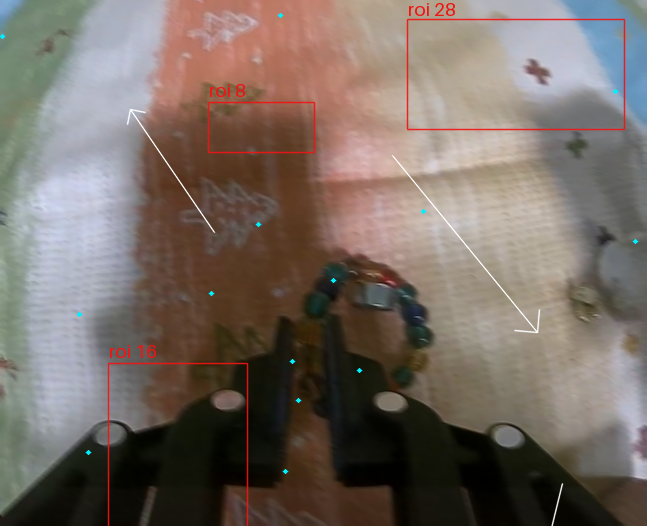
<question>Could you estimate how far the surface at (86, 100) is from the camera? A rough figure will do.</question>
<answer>176 mm</answer>
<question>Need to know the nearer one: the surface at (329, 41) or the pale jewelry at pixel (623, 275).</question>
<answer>The pale jewelry at pixel (623, 275)</answer>
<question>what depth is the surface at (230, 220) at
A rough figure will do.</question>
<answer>159 mm</answer>
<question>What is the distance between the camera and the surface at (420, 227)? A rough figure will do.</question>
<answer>162 mm</answer>
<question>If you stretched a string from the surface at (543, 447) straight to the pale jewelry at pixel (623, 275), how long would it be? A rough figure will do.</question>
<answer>98 mm</answer>
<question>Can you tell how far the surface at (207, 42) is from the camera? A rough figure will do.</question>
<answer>191 mm</answer>
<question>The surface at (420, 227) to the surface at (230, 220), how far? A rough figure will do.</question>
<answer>83 mm</answer>
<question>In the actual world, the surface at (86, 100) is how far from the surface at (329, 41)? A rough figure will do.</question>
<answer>148 mm</answer>
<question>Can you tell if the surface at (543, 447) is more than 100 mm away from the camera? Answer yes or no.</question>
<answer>Yes</answer>
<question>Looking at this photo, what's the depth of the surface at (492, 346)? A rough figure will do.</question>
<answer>148 mm</answer>
